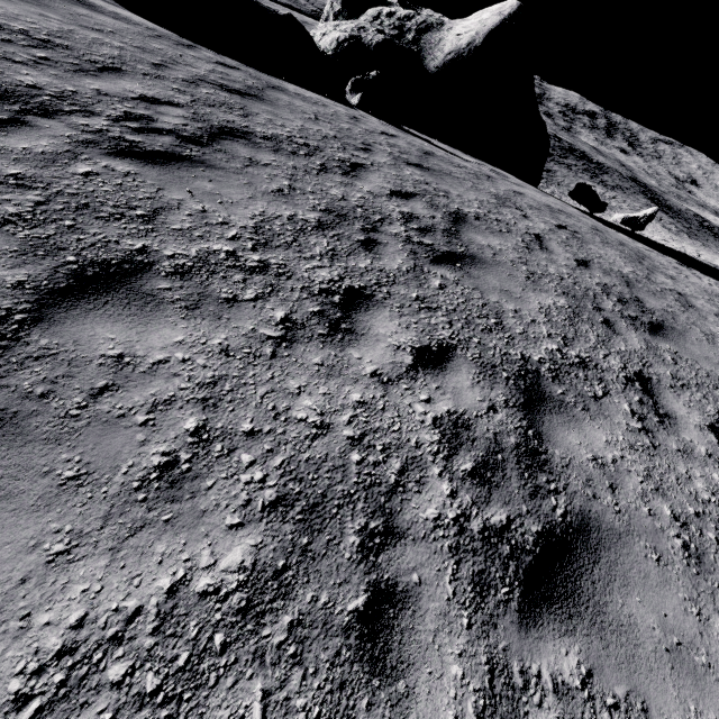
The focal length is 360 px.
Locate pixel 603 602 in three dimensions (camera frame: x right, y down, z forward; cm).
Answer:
(167, 166, 245)

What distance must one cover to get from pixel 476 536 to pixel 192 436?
2.01m

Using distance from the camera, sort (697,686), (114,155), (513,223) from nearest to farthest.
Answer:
(697,686), (114,155), (513,223)

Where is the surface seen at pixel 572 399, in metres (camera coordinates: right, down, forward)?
(2.36, 0.44, 3.99)

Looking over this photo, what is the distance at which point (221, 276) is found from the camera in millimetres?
3369

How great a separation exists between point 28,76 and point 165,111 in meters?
1.56

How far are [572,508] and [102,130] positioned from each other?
6.48m

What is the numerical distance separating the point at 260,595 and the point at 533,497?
2154 mm

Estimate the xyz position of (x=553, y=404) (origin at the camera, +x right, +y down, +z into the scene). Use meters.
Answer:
(2.04, 0.48, 3.79)

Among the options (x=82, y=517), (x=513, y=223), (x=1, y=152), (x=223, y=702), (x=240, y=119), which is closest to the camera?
(x=223, y=702)

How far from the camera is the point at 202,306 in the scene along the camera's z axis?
304cm

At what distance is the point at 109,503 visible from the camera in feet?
6.18

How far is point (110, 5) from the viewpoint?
29.7 ft

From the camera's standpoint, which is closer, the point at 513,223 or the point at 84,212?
the point at 84,212

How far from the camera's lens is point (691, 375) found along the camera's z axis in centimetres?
549

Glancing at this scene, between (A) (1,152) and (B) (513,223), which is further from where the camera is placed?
(B) (513,223)

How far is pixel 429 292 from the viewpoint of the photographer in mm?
4484

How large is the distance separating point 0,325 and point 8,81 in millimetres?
4286

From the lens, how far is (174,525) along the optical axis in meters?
1.92

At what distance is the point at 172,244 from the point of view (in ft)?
11.3

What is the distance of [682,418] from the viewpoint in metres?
4.51

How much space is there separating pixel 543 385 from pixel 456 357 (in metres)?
1.08
